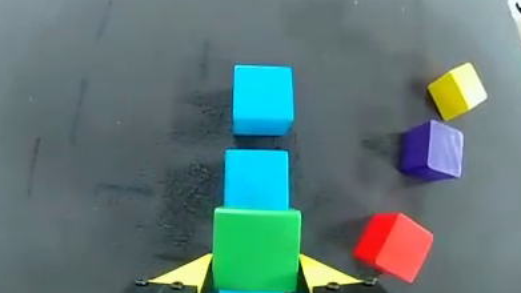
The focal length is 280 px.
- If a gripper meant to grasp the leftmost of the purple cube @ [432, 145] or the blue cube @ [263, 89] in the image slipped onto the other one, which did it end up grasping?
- the purple cube
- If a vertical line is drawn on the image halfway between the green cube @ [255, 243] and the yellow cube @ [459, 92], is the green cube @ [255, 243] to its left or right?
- left
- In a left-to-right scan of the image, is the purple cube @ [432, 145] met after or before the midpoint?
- after
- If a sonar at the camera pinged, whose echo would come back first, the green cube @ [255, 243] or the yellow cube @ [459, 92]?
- the green cube
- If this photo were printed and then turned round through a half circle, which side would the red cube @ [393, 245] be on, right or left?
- left
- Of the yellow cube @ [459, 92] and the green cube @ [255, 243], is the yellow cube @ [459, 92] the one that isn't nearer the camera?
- yes
